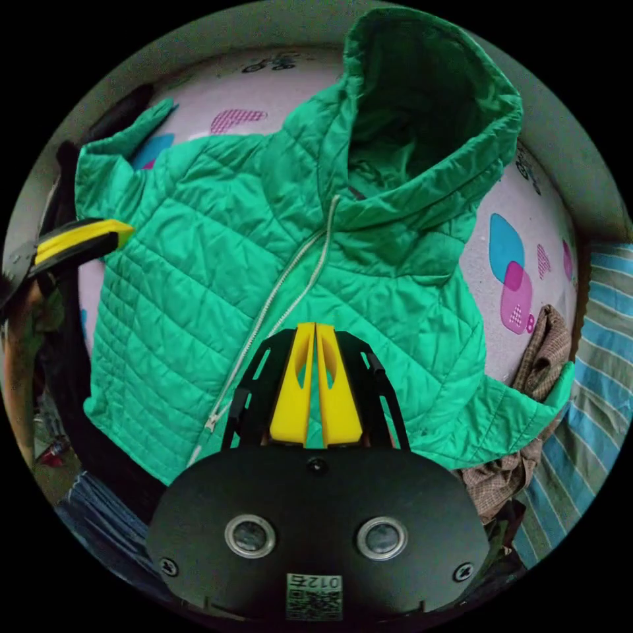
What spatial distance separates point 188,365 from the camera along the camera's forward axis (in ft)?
0.522

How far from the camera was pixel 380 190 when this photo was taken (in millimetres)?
140

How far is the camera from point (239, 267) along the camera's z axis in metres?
0.148

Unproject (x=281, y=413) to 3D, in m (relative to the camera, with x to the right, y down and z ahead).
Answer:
(-0.013, 0.035, 0.064)

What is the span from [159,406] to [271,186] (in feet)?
0.877

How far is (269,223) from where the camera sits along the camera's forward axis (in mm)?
142

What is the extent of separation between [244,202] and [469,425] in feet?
1.172

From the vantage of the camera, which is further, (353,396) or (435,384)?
(435,384)

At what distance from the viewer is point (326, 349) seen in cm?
10.2

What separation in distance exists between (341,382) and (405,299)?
107 mm

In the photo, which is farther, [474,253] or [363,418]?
[474,253]

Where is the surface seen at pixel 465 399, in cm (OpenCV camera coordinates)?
(14.6, 7.8, 13.8)

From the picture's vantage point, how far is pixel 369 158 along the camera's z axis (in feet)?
0.433

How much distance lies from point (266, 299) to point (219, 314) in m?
0.048

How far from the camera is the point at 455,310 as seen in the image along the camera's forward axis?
0.142m

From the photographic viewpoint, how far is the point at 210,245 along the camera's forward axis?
0.472 ft

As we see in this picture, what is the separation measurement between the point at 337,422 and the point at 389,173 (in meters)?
0.196

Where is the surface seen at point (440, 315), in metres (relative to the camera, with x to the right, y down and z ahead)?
(0.110, -0.005, 0.144)

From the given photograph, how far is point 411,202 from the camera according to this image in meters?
0.100

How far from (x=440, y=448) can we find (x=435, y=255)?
0.750 ft

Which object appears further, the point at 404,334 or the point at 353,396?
the point at 404,334
